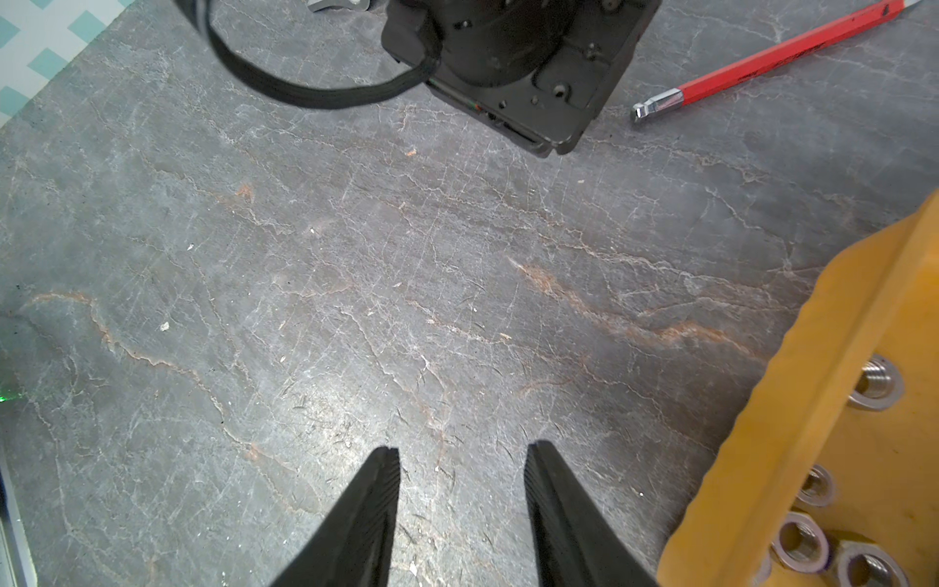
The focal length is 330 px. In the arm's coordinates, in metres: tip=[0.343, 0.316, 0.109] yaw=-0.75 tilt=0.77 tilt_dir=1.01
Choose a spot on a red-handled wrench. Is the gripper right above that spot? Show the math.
Red-handled wrench: at (771, 59)
Spot straight below the gripper: (494, 436)
Error right in the picture ≈ 0.171 m
Error up in the picture ≈ 0.203 m
Picture right, in the arm's axes = (cos(yaw), sin(yaw)) = (cos(-0.75), sin(-0.75)) = (0.732, -0.682)
Picture up, in the arm's axes = (-sin(yaw), cos(yaw)) = (0.682, 0.732)
Move = error right × picture right + error up × picture up = 0.171 × (0.732, -0.682) + 0.203 × (0.682, 0.732) = (0.264, 0.032) m
New position = tip + move = (0.343, 0.316) + (0.264, 0.032) = (0.607, 0.348) m
Length of the move = √(0.264² + 0.032²) = 0.266 m
Lined up (within 0.02 m)? 0.266 ≥ 0.02, so no
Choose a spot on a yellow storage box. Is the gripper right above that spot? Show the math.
Yellow storage box: at (822, 407)
Spot straight below the gripper: (494, 436)
Error right in the picture ≈ 0.115 m
Error up in the picture ≈ 0.019 m
Picture right, in the arm's axes = (cos(yaw), sin(yaw)) = (cos(-0.75), sin(-0.75)) = (0.732, -0.682)
Picture up, in the arm's axes = (-sin(yaw), cos(yaw)) = (0.682, 0.732)
Move = error right × picture right + error up × picture up = 0.115 × (0.732, -0.682) + 0.019 × (0.682, 0.732) = (0.097, -0.065) m
New position = tip + move = (0.343, 0.316) + (0.097, -0.065) = (0.440, 0.251) m
Length of the move = √(0.097² + (-0.065)²) = 0.117 m
Lined up (within 0.02 m)? 0.117 ≥ 0.02, so no
